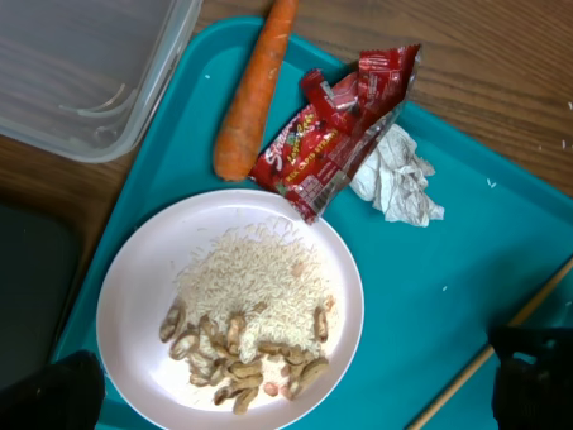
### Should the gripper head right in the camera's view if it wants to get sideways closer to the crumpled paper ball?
yes

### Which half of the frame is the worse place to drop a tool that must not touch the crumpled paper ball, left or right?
right

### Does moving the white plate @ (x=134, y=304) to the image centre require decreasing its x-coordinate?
no

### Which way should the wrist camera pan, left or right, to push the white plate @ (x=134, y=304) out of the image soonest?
right

